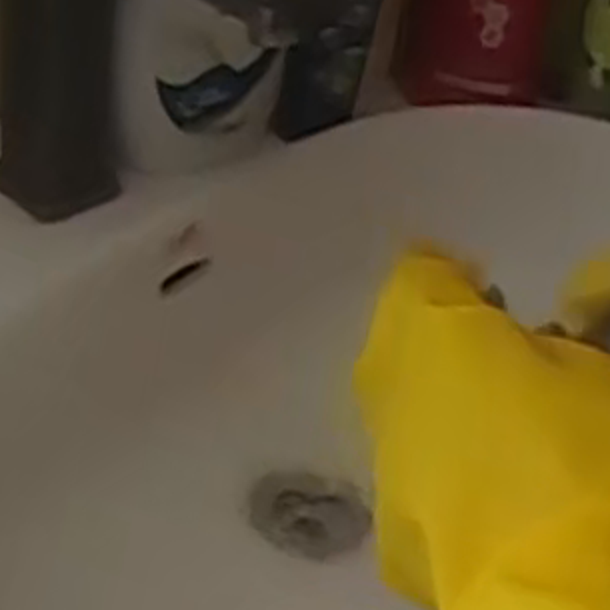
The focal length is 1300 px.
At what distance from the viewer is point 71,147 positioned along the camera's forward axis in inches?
24.53

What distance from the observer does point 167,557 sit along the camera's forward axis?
1.855 feet

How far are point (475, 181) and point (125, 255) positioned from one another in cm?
19.8

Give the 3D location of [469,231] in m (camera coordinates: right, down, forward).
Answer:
(0.087, -0.039, 0.700)

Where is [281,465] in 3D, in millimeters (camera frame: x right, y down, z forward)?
(-12, 80, 644)

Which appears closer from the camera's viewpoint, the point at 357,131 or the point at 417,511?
the point at 417,511

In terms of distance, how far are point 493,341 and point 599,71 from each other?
18.15 inches

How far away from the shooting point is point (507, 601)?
27.0 cm

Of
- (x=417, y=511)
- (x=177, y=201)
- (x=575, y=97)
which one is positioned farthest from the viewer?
(x=575, y=97)

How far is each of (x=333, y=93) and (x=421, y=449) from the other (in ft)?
1.31

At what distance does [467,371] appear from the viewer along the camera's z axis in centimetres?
31.4

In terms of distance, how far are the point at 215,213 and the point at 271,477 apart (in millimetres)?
134

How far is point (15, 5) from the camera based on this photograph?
1.860 ft

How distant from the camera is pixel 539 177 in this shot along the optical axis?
0.70m

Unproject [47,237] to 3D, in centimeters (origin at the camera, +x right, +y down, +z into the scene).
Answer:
(-12.3, -3.2, 61.7)

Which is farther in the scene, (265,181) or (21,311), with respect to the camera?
(265,181)

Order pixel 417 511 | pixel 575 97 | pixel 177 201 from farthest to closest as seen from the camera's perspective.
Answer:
1. pixel 575 97
2. pixel 177 201
3. pixel 417 511

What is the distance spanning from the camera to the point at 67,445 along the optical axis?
598 millimetres

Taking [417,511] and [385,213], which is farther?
[385,213]

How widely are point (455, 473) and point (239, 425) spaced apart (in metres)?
0.35

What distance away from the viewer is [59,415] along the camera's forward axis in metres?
0.60

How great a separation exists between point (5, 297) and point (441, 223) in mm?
238

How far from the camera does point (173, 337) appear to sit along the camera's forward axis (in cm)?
63.3
